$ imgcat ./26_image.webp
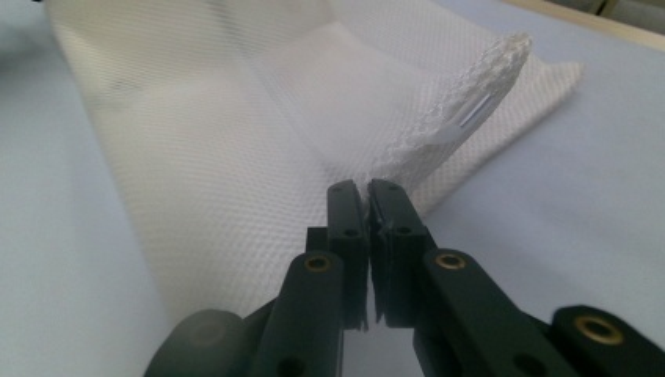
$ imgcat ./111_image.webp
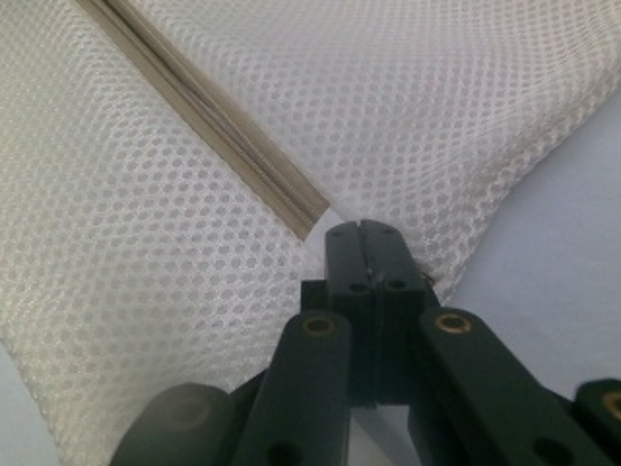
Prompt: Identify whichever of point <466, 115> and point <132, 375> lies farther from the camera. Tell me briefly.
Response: Looks like point <466, 115>.

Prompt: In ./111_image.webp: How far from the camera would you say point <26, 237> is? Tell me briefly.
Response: Roughly 10.4 cm from the viewpoint.

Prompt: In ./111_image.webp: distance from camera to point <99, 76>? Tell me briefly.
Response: 14.1 cm or so.

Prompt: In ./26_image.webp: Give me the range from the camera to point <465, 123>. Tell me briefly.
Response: 13.2 cm or so.

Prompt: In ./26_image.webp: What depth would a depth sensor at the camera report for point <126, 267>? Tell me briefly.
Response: Approximately 16.6 cm.

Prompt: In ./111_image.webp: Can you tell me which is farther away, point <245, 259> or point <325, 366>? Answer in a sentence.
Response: Point <245, 259> lies farther out.

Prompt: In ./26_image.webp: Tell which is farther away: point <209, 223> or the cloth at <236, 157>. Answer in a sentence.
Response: The cloth at <236, 157> is farther.

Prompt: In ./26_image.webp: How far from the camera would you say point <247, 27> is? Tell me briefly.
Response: Approximately 27.1 cm.

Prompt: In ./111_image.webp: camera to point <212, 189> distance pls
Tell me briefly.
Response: Roughly 10.5 cm.

